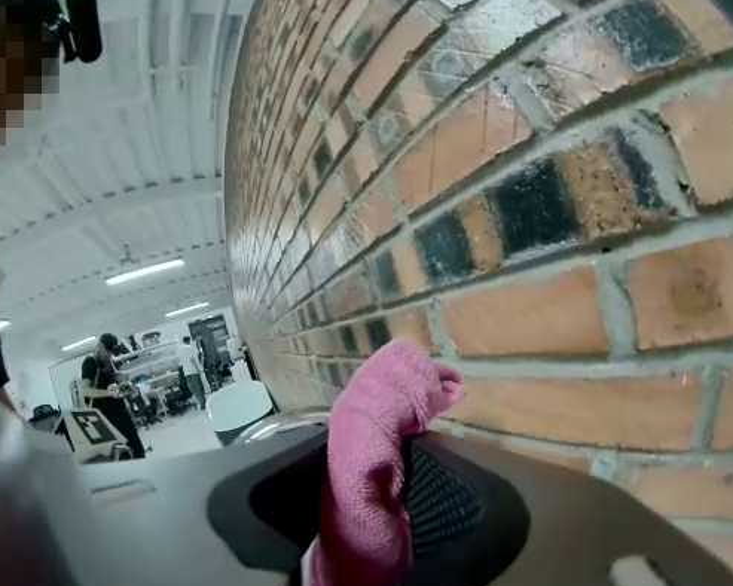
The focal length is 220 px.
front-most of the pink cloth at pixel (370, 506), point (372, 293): the pink cloth at pixel (370, 506)
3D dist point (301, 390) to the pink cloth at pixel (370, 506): 28.9 in
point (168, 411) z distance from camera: 146.3 in
